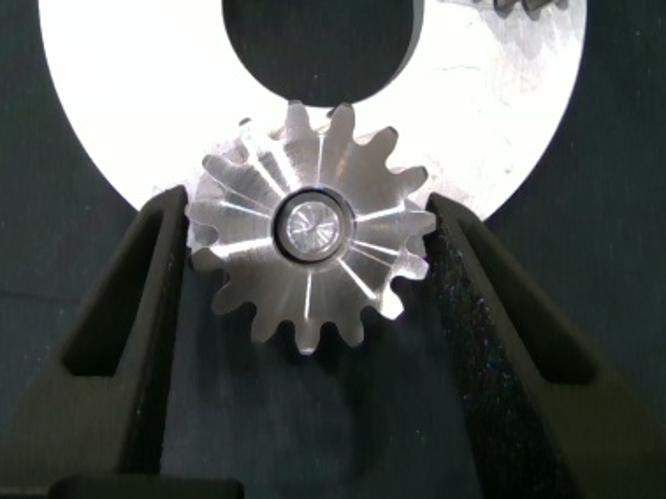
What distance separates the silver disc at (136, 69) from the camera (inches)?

5.0in

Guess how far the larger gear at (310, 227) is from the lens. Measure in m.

0.109m

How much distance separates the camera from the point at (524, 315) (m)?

0.098m

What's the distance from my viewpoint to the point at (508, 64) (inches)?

5.8in

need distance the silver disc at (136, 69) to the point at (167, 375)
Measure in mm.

73mm

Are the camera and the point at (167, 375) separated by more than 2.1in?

Yes

